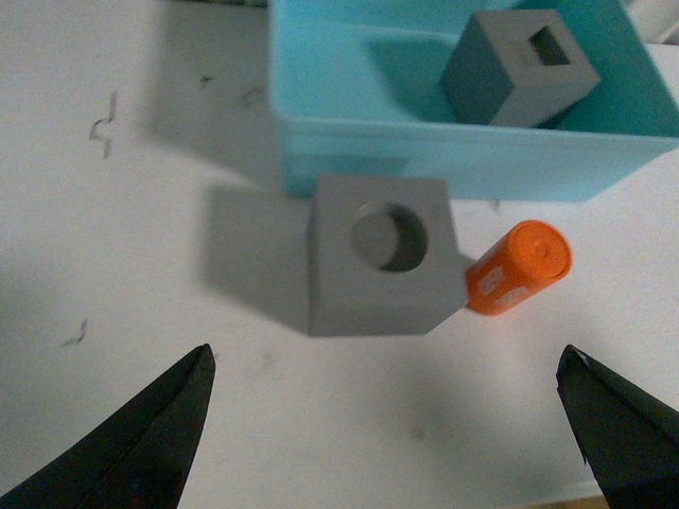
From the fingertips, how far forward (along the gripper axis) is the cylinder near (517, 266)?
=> 15.7 cm.
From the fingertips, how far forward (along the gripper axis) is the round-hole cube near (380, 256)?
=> 15.8 cm.
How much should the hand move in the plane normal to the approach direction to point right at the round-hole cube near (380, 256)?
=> Right by 1.8 cm / down by 6.3 cm.
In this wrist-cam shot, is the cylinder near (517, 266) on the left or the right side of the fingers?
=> Right.
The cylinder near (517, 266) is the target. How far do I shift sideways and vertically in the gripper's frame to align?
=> Right by 10.6 cm / down by 7.0 cm.
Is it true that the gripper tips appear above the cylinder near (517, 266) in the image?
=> No.
